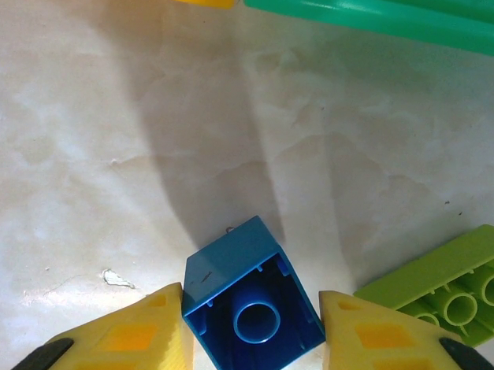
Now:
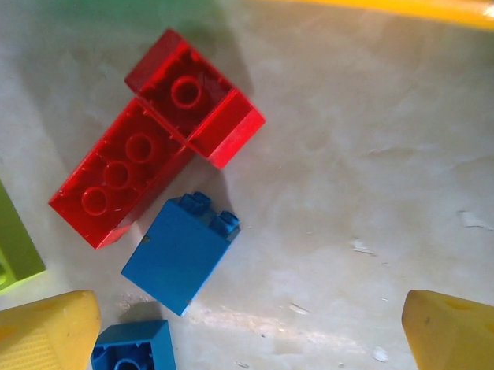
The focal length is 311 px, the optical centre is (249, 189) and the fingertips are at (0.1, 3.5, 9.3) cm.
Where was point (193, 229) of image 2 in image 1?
out of view
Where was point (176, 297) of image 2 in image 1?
out of view
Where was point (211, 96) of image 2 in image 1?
out of view
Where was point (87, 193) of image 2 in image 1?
out of view
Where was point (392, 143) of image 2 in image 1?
[137, 151]
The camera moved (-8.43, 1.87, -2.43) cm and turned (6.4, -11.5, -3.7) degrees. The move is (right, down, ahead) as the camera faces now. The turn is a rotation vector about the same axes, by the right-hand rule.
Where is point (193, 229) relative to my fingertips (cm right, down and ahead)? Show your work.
Same point in image 1: out of view, so can't triangulate
Estimated depth ≈ 12.5 cm
Right of the camera = (x − centre x) × depth / focal length = (193 − 249) × 12.5 / 311 = -2.3 cm
Down from the camera = (y − centre y) × depth / focal length = (229 − 189) × 12.5 / 311 = 1.6 cm
From the fingertips = (right, down, depth) − fingertips = (-2.3, 1.6, 12.5) − (0.1, 3.5, 9.3) = (-2.4, -1.9, 3.2) cm
Between the fingers? no
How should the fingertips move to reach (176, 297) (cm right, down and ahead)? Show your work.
Same point in image 1: out of view, so can't triangulate
Estimated depth ≈ 12.7 cm
Right of the camera = (x − centre x) × depth / focal length = (176 − 249) × 12.7 / 311 = -3.0 cm
Down from the camera = (y − centre y) × depth / focal length = (297 − 189) × 12.7 / 311 = 4.4 cm
From the fingertips = (right, down, depth) − fingertips = (-3.0, 4.4, 12.7) − (0.1, 3.5, 9.3) = (-3.1, 0.9, 3.4) cm
Between the fingers? no
